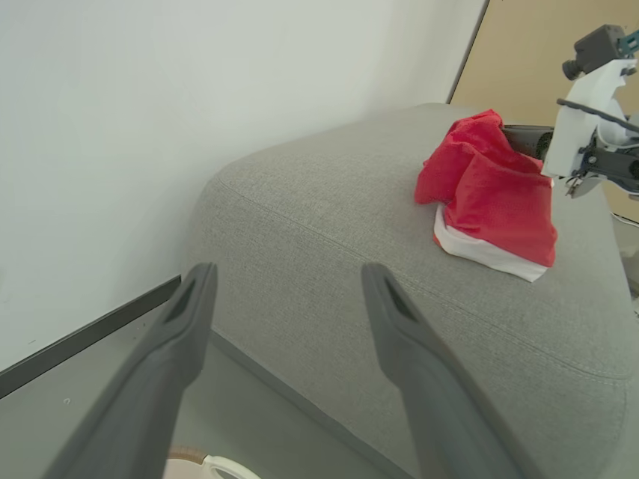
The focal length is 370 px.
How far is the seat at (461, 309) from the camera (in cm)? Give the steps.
Real size: about 47.5 cm
Opposite edges: (226, 167), (628, 410)
Apparent size = sqrt((628 - 226)^2 + (410 - 167)^2) = 470 px
Distance = focal length * real size / apparent size = 370 * 47.5 / 470 = 37.4 cm
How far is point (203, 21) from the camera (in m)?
0.484
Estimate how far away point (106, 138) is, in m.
0.453
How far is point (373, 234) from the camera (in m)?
0.384
